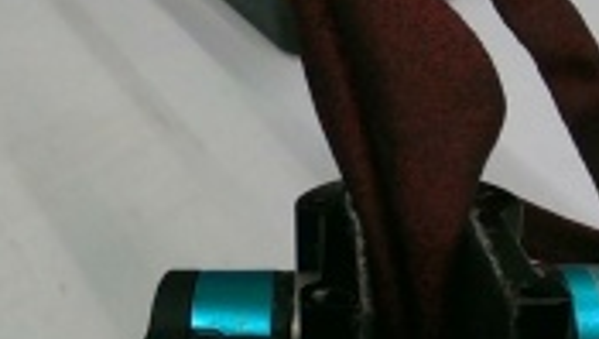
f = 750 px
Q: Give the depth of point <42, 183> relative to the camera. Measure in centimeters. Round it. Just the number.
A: 27
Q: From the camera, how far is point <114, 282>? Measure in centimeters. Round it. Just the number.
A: 24
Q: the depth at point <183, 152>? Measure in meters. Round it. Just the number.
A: 0.28
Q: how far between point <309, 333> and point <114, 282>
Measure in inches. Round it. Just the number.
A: 7
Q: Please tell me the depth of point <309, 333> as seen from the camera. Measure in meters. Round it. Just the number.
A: 0.08
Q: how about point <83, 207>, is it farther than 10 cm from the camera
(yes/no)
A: Yes
